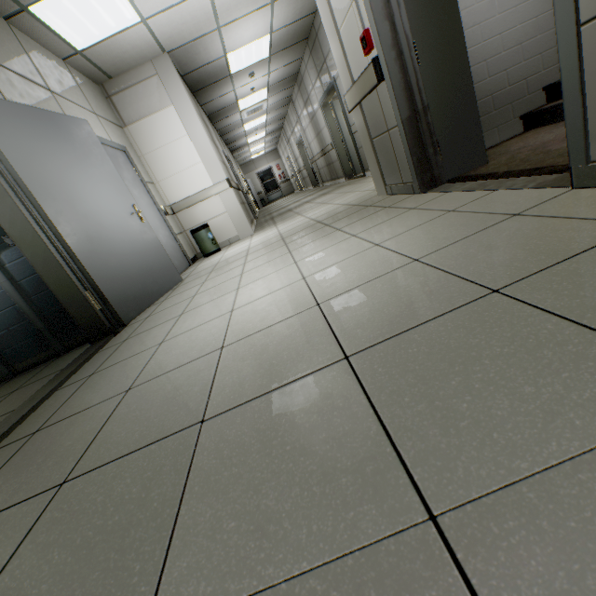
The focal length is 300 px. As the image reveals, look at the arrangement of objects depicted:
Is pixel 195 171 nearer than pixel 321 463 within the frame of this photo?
No

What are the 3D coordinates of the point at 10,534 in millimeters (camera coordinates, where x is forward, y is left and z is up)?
(846, 815, -670)

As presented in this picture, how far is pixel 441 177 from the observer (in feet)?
8.71

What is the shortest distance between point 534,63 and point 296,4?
4.35 meters

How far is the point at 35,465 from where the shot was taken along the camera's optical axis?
1.15 m

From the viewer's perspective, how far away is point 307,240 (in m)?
2.95

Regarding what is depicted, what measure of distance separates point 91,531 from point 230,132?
43.7 feet

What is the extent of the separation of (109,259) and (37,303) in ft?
2.51

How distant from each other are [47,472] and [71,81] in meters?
5.25

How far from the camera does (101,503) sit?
80 centimetres

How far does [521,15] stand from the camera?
9.98ft

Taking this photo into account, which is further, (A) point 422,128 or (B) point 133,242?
(B) point 133,242

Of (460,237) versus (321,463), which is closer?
(321,463)

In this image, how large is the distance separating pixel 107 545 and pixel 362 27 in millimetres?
3381

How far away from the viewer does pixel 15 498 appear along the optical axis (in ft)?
3.28

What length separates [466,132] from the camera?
8.32ft

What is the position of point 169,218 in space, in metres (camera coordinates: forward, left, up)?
(5.57, 2.41, 1.49)

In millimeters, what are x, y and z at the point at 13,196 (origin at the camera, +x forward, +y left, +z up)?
(2279, 2176, 780)

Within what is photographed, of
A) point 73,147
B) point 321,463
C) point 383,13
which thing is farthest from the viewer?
point 73,147

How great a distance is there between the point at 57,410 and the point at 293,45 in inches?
332

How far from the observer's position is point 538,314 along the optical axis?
0.75 metres

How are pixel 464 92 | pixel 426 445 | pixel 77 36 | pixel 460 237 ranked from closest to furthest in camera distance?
pixel 426 445, pixel 460 237, pixel 464 92, pixel 77 36

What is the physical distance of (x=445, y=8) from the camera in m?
2.24
